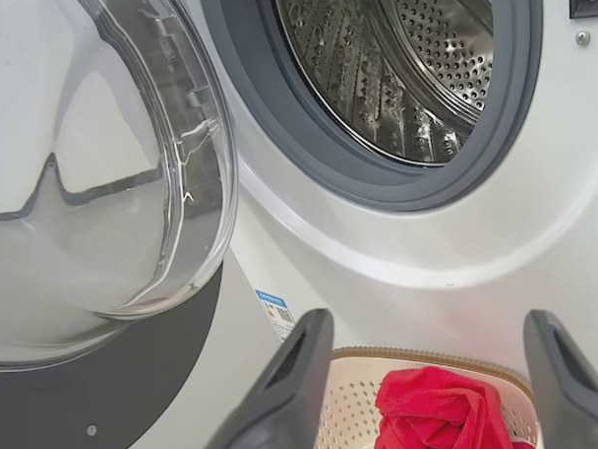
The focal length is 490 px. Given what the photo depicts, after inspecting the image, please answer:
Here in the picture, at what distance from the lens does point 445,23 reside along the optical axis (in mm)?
718

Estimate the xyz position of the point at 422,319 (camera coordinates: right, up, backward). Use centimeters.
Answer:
(13.1, -10.2, -51.1)

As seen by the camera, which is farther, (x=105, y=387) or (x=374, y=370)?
(x=374, y=370)

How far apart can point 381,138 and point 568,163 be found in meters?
0.296

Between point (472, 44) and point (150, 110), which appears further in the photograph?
point (472, 44)

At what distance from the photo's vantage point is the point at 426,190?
0.436m

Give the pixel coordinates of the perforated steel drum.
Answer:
(384, 30)

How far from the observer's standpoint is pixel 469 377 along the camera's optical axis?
0.482 metres

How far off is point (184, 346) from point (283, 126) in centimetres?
24.6

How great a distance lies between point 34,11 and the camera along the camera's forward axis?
0.346 m

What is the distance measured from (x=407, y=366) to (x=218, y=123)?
0.318m

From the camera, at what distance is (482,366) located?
46.8 cm

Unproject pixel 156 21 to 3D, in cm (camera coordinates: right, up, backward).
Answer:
(-9.8, 14.3, -39.4)

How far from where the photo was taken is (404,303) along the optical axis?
51.8 centimetres

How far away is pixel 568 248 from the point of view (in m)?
0.335

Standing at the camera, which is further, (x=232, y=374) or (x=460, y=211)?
(x=232, y=374)

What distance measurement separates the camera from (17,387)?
33.6cm

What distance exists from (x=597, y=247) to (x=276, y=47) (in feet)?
1.307
